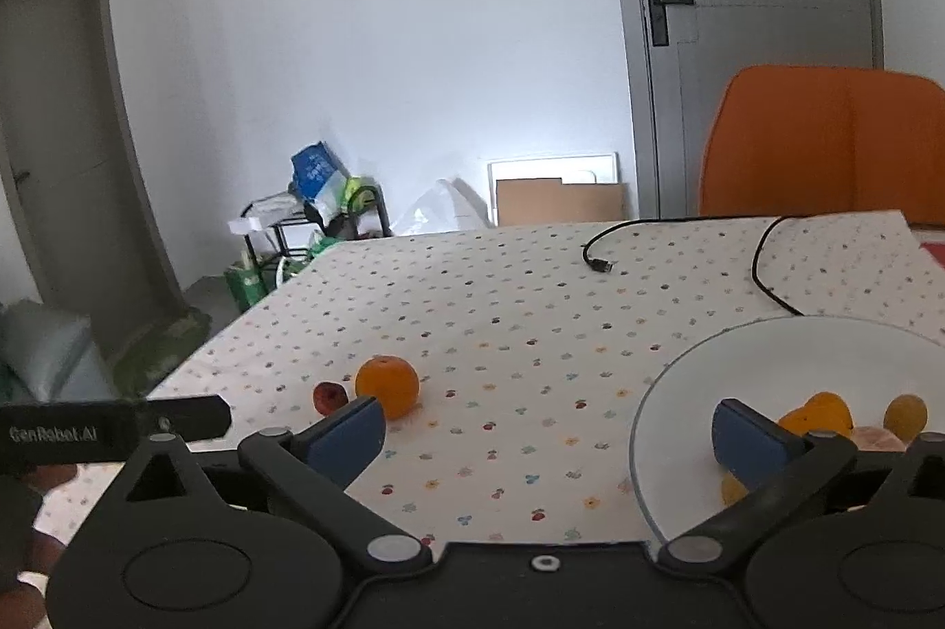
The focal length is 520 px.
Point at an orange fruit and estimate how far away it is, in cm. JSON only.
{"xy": [387, 378], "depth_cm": 30.2}
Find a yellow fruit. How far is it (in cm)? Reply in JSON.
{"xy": [907, 415], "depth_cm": 21.3}
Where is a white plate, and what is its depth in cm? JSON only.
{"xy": [770, 365], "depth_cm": 27.4}
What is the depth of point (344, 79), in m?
1.75
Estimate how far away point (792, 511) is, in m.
0.06
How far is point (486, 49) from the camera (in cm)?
161.6
